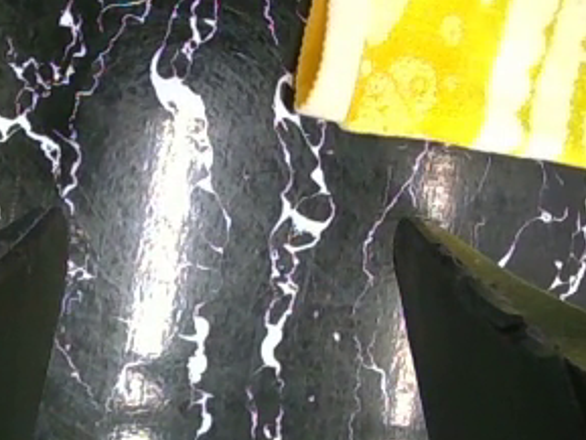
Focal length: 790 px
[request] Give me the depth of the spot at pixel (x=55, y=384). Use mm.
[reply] It's about 327 millimetres away.
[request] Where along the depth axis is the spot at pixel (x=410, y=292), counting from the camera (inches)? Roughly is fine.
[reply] Estimated at 6 inches.
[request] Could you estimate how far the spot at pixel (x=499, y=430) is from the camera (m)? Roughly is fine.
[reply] It's 0.10 metres away.
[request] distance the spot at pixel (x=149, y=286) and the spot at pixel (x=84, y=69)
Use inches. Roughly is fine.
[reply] About 4 inches, straight-line.
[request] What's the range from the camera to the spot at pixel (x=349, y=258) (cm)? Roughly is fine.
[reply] 36 centimetres from the camera.
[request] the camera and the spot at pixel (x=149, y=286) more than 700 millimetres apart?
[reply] no
